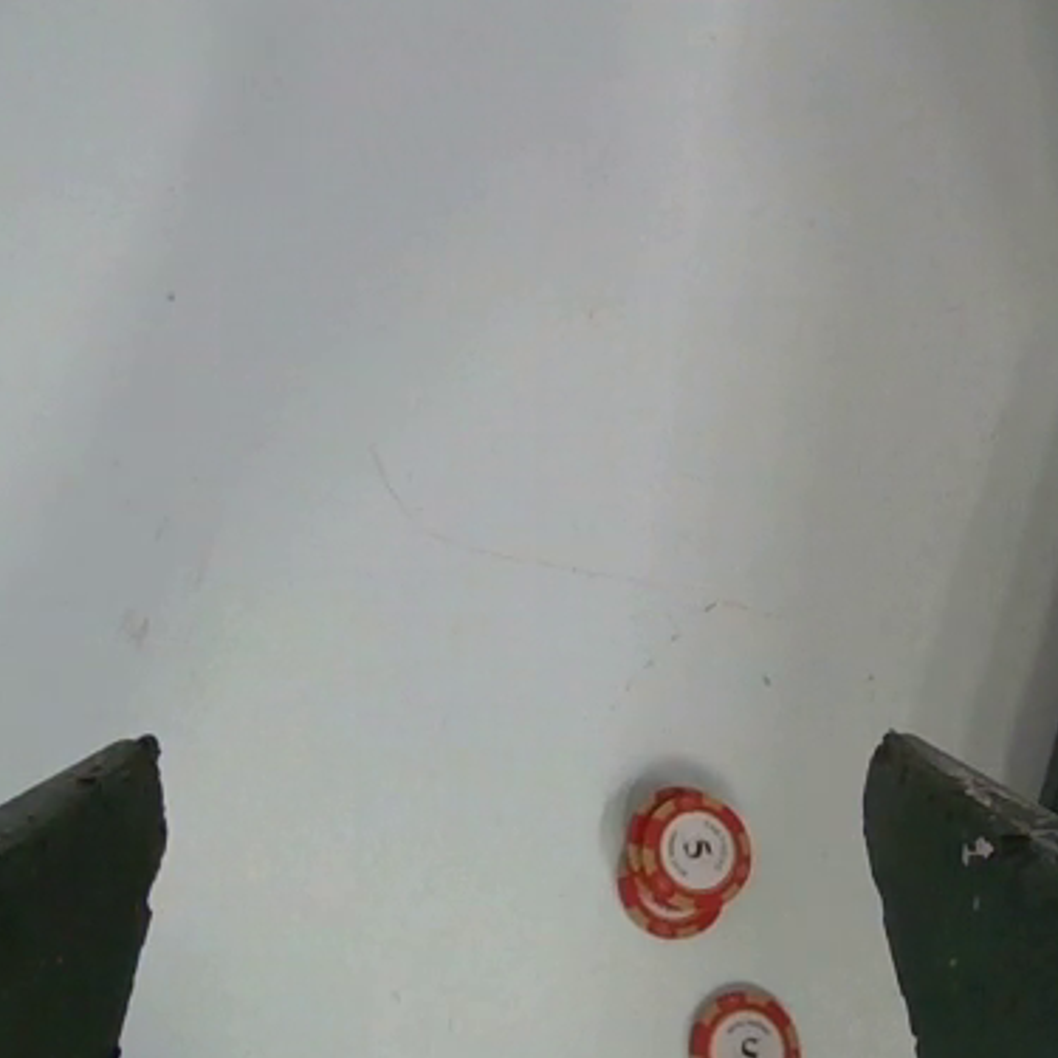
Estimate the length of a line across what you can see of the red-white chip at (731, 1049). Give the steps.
Actual size ≈ 4.0 cm
Opposite edges: (689, 1049), (799, 1049)
Size in the image = 799 - 689 = 110 px
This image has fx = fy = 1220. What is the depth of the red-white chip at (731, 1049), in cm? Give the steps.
Depth = focal length × actual size / size in the image = 1220 × 4.0 / 110 = 44.4 cm
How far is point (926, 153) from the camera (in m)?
0.551
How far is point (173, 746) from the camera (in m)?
0.400
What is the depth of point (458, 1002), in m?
0.398
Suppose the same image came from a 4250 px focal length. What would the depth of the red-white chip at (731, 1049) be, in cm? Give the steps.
Depth = focal length × actual size / size in the image = 4250 × 4.0 / 110 = 154.5 cm
